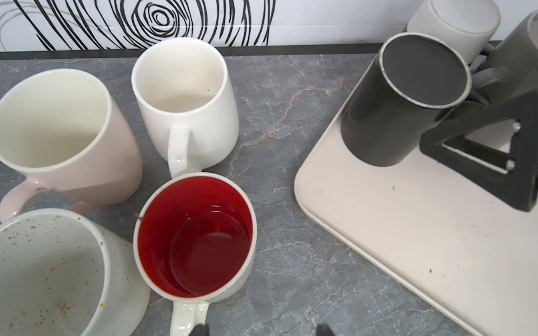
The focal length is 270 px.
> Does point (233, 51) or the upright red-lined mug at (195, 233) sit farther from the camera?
It's point (233, 51).
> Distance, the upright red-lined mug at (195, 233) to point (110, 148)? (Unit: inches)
Somewhere around 4.1 inches.
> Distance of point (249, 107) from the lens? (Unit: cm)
33.0 centimetres from the camera.
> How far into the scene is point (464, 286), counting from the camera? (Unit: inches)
Maybe 10.1 inches.
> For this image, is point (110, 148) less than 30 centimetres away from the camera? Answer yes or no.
Yes.
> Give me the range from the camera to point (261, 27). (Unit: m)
Around 0.387 metres.
